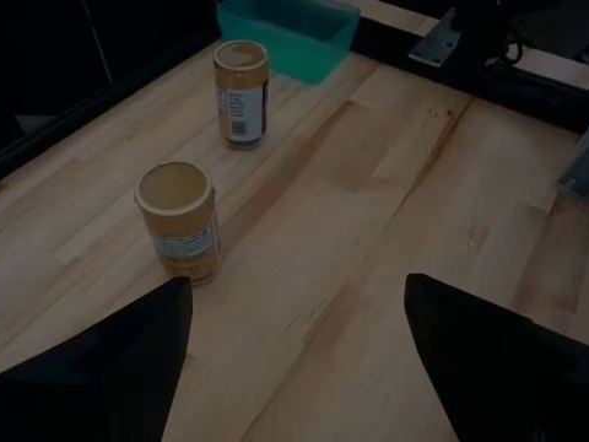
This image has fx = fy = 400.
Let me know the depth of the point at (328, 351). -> 0.343 metres
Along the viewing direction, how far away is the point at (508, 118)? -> 0.559 metres
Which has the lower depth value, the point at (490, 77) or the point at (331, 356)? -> the point at (331, 356)
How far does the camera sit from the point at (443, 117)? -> 0.553 metres
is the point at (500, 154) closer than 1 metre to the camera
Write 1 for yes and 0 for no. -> 1
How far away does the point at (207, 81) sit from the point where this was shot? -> 0.573 metres
